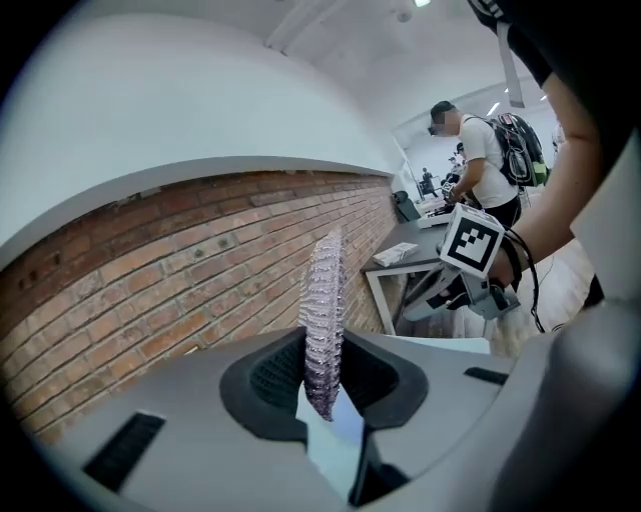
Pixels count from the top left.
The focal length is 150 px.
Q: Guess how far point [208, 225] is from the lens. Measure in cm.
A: 41.9 cm.
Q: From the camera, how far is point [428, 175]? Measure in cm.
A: 356.3 cm.
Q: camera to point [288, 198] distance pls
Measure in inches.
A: 26.6 in.
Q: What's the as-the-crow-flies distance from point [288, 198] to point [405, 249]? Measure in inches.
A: 28.9 in.
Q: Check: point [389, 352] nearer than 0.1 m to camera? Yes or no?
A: Yes.
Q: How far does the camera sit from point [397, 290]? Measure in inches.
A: 56.1 in.
